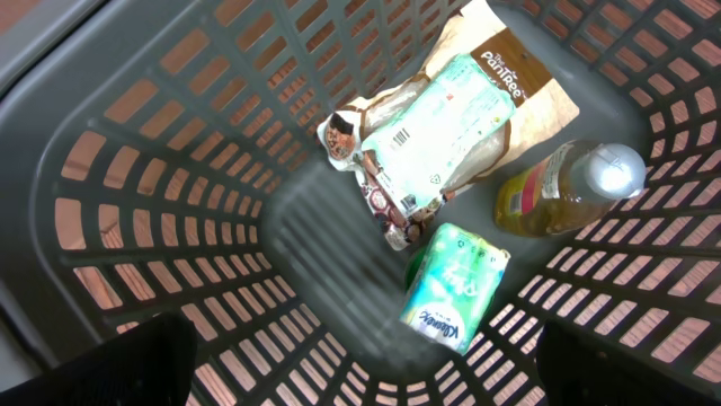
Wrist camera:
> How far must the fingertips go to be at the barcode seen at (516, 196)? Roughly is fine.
24 centimeters
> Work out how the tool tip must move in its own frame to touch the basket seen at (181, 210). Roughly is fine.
12 centimeters to the left, 4 centimeters down, 16 centimeters forward
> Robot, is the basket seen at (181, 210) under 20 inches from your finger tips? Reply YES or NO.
YES
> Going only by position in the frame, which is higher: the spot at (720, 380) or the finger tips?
the finger tips
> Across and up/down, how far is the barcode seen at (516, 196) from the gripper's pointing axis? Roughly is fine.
13 centimeters to the right, 5 centimeters down
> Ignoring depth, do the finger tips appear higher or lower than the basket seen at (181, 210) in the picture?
lower
